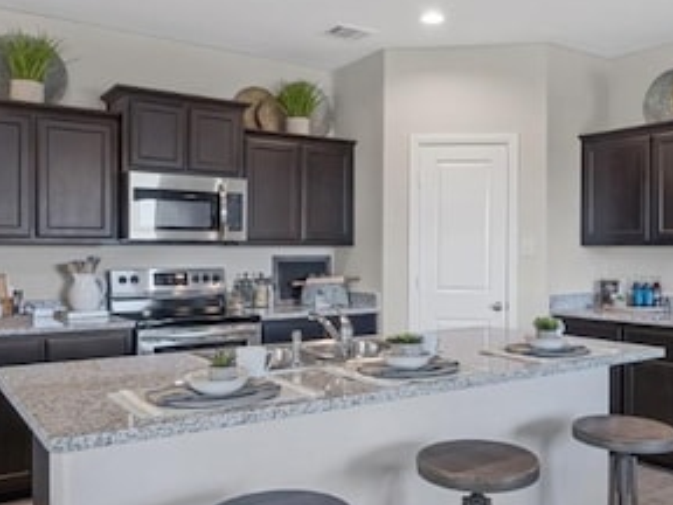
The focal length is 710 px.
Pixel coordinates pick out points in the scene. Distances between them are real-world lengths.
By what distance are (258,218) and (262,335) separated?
2.93 ft

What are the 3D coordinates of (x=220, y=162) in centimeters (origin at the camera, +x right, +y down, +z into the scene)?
(-75, -59, 479)

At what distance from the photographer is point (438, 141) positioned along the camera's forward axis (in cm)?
506

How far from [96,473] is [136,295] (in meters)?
2.94

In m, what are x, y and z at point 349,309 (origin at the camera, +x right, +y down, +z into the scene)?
(0.11, 0.42, 5.25)

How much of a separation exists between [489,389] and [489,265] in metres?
2.37

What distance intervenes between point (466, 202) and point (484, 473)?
3.14 meters

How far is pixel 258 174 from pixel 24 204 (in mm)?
1522

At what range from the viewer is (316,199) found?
5336mm

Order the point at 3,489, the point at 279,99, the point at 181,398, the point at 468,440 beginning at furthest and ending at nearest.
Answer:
the point at 279,99, the point at 3,489, the point at 468,440, the point at 181,398

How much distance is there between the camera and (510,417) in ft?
9.08

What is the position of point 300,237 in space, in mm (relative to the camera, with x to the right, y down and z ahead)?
(-251, -111, 5279)

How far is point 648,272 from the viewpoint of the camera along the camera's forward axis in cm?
500

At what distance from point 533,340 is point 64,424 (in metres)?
1.84

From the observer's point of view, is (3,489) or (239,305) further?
(239,305)

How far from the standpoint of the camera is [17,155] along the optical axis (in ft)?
13.9

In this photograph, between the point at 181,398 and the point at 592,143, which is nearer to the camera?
the point at 181,398

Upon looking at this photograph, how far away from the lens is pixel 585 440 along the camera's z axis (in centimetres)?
253

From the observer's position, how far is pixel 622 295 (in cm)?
507

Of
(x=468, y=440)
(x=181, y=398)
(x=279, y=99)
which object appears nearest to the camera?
(x=181, y=398)

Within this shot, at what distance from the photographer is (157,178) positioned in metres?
4.58

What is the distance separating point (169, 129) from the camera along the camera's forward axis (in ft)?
15.0

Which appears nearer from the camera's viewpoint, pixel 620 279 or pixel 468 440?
pixel 468 440
